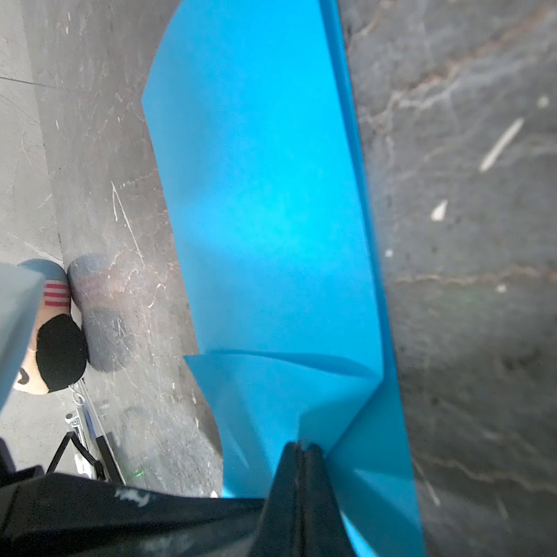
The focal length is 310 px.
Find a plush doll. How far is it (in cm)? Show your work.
Pixel: (52, 368)
Endpoints: (49, 392), (55, 262)
Apparent size = sqrt((55 - 49)^2 + (392 - 262)^2) = 130 px
Physical size: about 17.2 cm
Distance from the camera = focal length * physical size / apparent size = 310 * 17.2 / 130 = 41.0 cm
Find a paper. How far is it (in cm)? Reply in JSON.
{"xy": [247, 93], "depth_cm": 9.0}
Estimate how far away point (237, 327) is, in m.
0.116
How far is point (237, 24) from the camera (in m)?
0.088
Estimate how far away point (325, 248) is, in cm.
7.8
